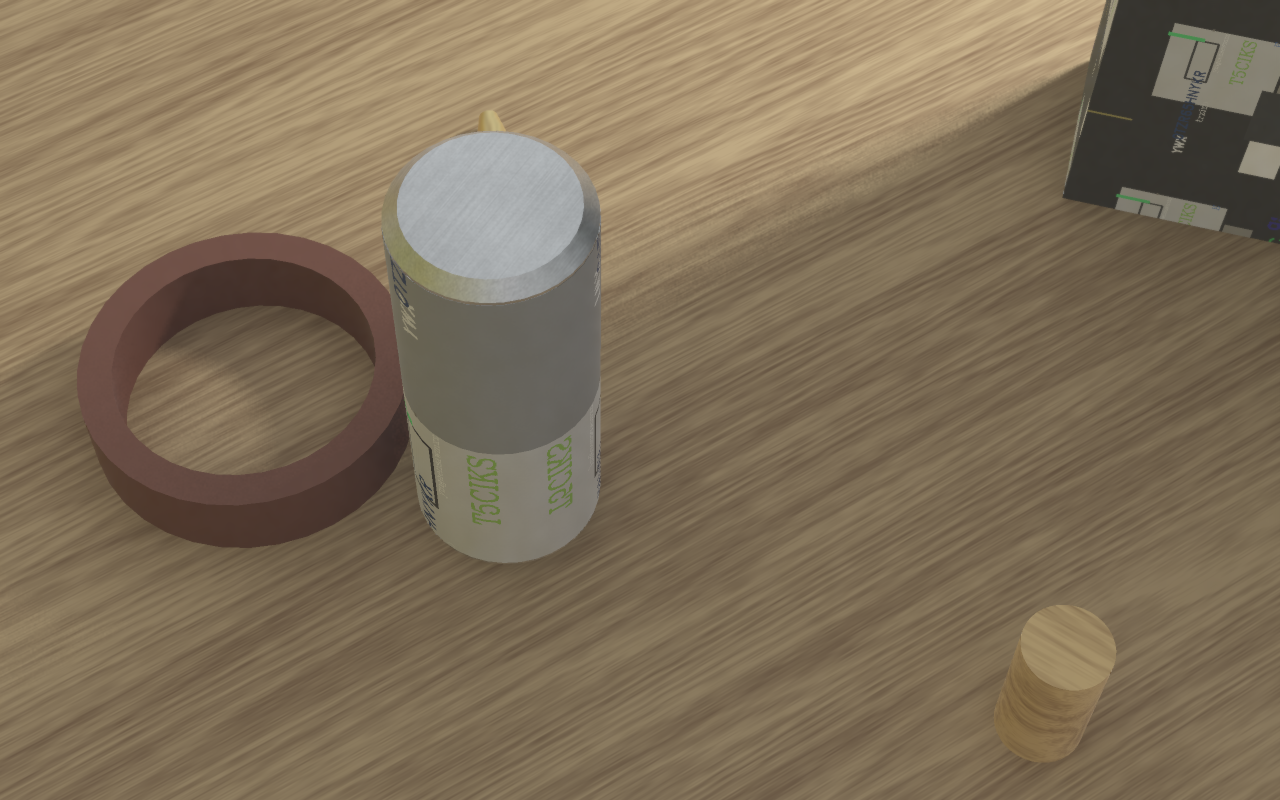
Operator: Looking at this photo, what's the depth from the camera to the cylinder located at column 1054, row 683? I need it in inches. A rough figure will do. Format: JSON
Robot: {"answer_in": 22}
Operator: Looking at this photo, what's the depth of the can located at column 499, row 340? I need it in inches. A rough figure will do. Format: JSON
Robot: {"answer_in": 20}
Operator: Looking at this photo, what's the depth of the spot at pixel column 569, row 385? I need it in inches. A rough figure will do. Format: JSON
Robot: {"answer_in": 22}
